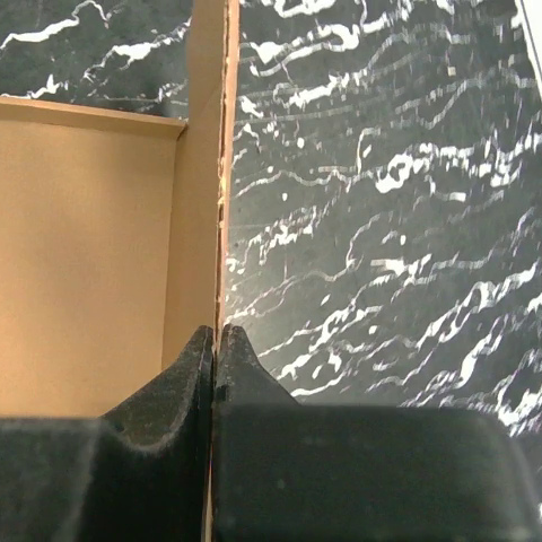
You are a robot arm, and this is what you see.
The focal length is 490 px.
how far do the fingers have to go forward to get to the cardboard at 58,200
Measure in centimetres. No need to be exact. Tell me briefly. About 21 centimetres.
In which lateral direction, left or right, does the cardboard at 58,200 sit relative to the gripper? Tell me briefly. Left, that's it.
